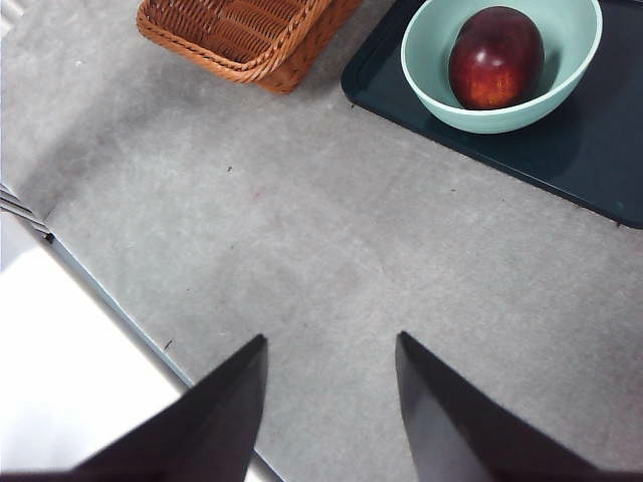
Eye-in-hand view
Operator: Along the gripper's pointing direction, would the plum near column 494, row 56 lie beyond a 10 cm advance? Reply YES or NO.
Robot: YES
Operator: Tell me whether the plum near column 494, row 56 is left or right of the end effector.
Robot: right
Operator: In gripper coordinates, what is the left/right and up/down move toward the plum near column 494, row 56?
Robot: 10.3 cm right, 7.6 cm up
